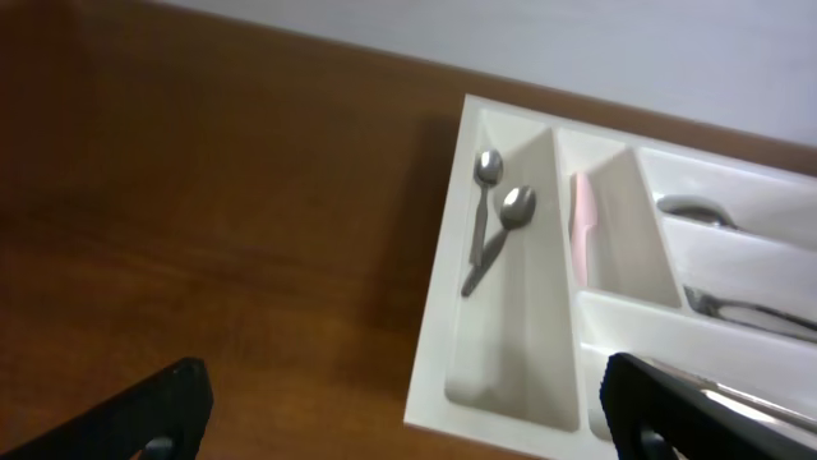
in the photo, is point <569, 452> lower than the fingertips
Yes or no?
Yes.

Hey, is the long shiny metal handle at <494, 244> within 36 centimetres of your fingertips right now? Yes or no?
Yes.

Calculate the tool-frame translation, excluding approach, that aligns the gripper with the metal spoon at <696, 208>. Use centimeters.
right by 29.3, down by 9.3

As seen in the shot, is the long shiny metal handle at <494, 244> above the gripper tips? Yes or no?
Yes.

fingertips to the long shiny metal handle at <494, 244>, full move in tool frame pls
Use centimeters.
right by 7.3, down by 9.5, forward by 24.3

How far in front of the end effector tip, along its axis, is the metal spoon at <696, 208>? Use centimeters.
31.8

